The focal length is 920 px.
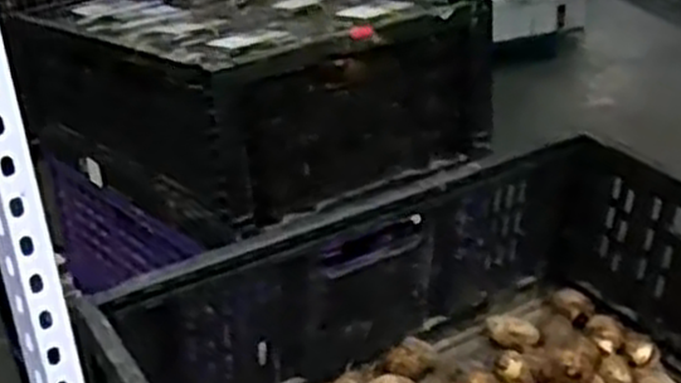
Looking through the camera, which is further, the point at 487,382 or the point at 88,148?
the point at 88,148

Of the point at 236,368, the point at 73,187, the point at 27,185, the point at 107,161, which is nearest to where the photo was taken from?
the point at 27,185

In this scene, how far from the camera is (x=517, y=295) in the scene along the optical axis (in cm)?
106.3

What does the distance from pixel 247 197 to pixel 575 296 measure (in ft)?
1.286

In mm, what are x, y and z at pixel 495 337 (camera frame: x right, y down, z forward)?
(167, 157, 1004)

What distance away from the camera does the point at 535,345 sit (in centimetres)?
98.6

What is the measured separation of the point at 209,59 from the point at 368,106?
19.0cm

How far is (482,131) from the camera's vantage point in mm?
1154

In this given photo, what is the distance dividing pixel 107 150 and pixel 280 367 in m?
0.464

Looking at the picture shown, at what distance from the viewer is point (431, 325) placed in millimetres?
990

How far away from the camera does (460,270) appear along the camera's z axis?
97.8cm

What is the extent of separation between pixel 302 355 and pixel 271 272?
0.121 meters

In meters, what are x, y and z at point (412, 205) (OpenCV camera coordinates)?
(0.069, 0.014, 0.892)

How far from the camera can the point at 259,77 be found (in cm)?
93.8

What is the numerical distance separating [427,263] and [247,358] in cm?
21.6

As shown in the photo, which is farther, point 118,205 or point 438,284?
point 118,205

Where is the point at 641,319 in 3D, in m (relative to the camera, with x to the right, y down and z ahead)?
(0.321, 0.137, 1.003)

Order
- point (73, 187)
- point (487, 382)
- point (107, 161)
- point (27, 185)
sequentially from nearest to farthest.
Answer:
point (27, 185) < point (487, 382) < point (107, 161) < point (73, 187)

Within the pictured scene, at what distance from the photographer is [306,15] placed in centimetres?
113.6

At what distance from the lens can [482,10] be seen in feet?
3.597

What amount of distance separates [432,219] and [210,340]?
0.255 metres

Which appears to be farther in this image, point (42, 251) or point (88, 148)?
point (88, 148)

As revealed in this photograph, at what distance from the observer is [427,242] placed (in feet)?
3.044
